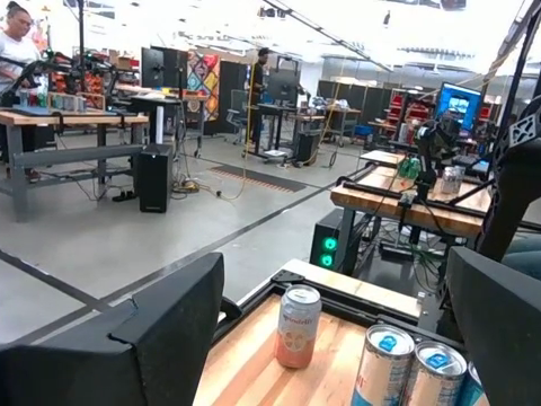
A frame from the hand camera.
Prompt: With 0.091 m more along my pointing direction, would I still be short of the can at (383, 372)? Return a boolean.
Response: true

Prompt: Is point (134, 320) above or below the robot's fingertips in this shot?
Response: below

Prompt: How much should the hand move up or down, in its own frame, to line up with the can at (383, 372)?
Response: down by 247 mm

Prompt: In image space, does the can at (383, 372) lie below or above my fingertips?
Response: below

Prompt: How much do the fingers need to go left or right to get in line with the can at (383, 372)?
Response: right by 86 mm

